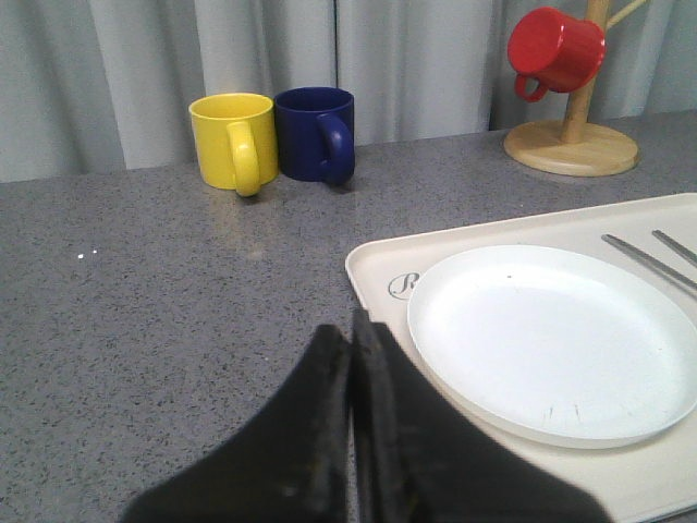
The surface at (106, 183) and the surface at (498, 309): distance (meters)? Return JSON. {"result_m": 0.441}
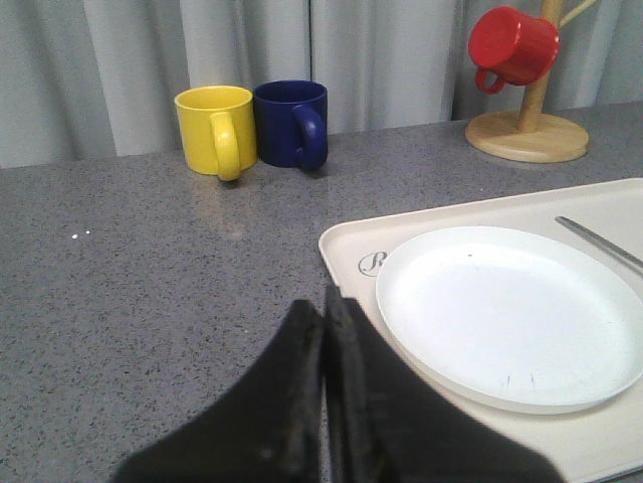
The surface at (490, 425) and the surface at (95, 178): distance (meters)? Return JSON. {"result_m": 0.485}
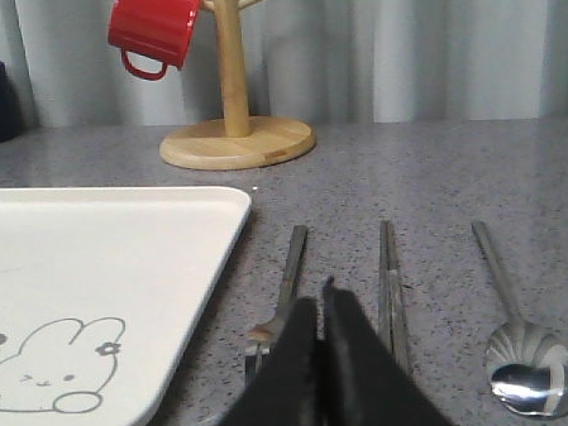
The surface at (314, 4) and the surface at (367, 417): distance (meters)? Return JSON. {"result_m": 0.604}
